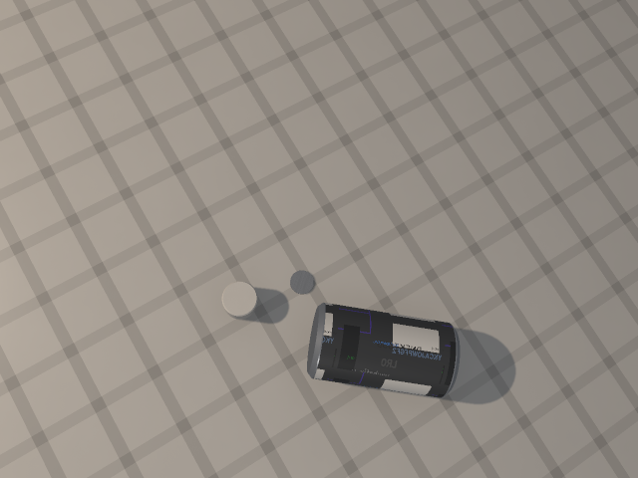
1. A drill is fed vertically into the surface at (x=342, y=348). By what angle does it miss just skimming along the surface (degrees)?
Approx. 79°
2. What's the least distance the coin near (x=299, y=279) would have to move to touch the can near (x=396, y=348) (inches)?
Approx. 1in
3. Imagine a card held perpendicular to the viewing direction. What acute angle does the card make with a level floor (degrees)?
Approx. 15°
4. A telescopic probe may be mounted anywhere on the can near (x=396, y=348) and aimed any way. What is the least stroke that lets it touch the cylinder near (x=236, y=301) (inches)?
Approx. 2in
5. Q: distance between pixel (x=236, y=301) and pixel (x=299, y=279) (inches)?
Approx. 3in
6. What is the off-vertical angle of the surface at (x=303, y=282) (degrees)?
Approx. 90°
